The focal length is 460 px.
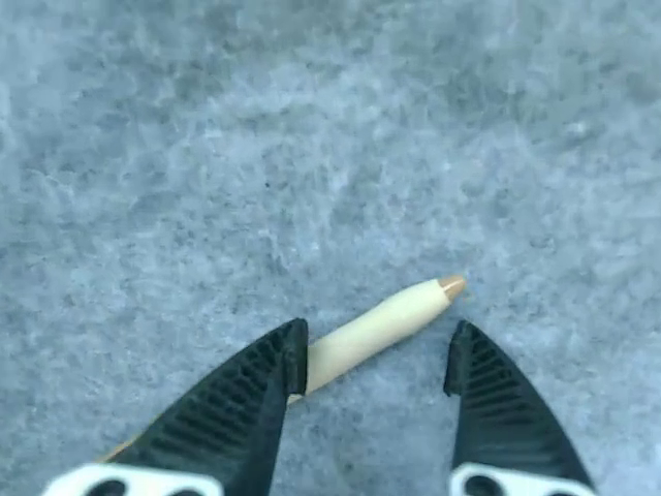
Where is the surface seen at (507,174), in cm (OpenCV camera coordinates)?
(3.7, -1.7, 10.6)

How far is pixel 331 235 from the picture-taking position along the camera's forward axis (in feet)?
0.376

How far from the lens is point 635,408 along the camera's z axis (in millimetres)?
116

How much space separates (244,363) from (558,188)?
0.268ft

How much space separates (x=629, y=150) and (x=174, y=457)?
0.360 ft

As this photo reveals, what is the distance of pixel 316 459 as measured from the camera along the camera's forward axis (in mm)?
135

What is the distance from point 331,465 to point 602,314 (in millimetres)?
83

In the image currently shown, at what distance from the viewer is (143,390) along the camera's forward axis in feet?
0.441

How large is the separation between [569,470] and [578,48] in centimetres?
8.2

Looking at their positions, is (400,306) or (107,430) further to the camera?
(107,430)

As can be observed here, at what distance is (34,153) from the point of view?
11.9 centimetres

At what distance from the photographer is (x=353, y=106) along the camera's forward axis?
0.106 metres

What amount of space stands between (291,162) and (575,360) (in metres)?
0.084

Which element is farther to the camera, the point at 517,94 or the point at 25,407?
the point at 25,407

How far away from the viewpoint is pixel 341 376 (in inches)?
4.94

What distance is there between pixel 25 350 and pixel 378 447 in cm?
10.6

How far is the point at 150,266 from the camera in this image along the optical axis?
123 millimetres

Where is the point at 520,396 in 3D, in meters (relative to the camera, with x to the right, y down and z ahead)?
(0.036, 0.030, 0.096)

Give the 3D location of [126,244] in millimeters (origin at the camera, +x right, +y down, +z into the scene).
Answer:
(-57, -1, 123)

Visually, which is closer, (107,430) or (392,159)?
(392,159)

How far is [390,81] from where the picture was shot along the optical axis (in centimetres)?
10.4
